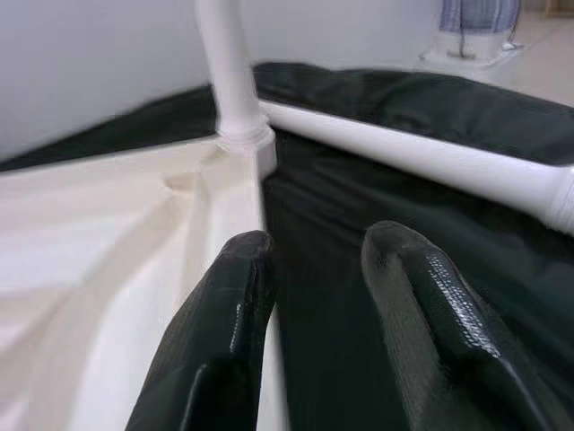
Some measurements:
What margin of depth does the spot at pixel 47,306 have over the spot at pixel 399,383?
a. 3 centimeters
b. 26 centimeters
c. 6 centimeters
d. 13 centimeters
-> d
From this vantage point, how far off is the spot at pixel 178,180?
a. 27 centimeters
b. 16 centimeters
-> a
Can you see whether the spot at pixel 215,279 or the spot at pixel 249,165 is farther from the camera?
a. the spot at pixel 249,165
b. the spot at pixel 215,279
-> a
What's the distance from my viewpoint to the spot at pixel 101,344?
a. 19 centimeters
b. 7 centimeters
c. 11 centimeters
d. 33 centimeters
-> a
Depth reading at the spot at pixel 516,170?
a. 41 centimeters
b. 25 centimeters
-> b
